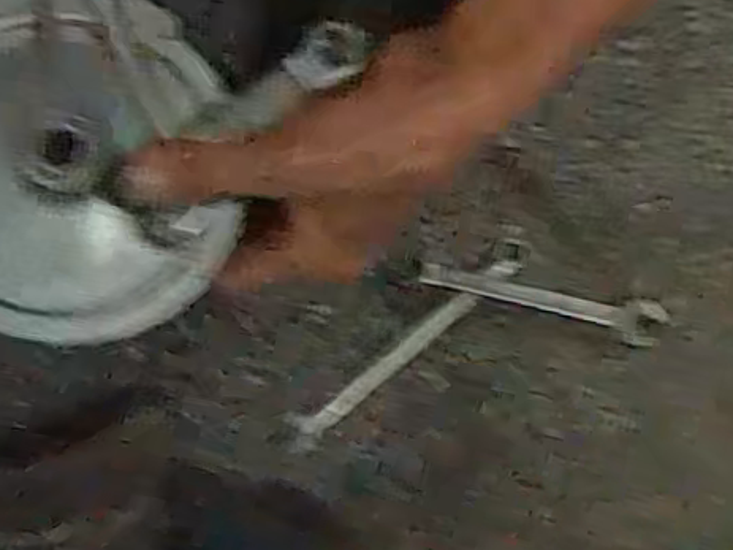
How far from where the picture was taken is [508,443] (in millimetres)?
387

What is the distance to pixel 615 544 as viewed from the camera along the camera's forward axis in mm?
378

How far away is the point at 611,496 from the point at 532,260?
0.106 metres

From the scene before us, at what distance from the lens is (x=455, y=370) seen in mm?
393

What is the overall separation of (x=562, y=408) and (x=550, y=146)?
12.3 centimetres

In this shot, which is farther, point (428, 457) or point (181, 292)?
point (428, 457)

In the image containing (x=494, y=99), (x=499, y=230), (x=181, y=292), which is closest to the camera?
(x=494, y=99)

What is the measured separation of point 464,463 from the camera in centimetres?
38.5

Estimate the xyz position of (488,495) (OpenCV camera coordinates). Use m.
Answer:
(0.051, 0.092, 0.382)

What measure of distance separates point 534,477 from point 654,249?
120 millimetres

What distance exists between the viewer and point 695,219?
0.432 metres

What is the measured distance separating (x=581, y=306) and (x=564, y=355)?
0.025m

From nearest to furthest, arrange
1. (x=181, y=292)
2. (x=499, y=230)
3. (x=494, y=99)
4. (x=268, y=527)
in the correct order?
1. (x=494, y=99)
2. (x=181, y=292)
3. (x=268, y=527)
4. (x=499, y=230)

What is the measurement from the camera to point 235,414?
0.386 m

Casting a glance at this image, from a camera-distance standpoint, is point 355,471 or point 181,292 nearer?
point 181,292

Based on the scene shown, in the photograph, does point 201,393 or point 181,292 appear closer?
point 181,292

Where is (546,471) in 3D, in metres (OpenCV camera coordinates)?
(0.076, 0.083, 0.386)

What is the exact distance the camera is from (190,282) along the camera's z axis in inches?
13.36

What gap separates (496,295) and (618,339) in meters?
0.057

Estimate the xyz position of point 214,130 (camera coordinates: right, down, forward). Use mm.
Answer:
(-56, -53, 336)

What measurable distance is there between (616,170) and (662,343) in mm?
85

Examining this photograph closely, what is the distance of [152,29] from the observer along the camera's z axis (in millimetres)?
351

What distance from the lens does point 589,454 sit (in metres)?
0.388
